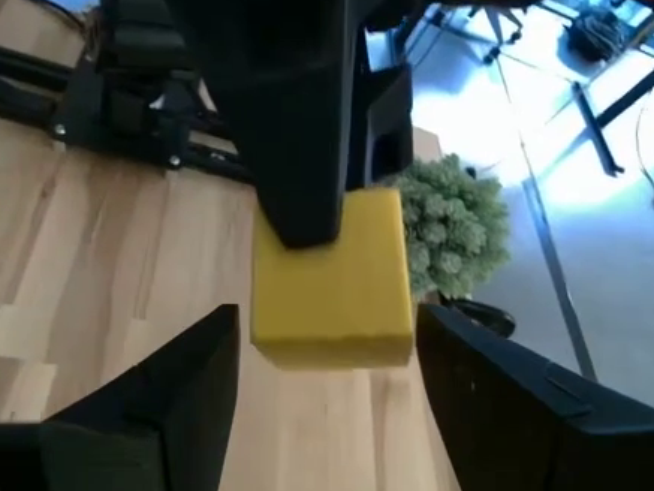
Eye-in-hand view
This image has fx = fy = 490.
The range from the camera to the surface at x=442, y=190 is 44 cm.
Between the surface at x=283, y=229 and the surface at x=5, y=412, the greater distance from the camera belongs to the surface at x=5, y=412.
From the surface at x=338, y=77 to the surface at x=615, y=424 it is 7 cm.
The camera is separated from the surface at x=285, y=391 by 42 cm.
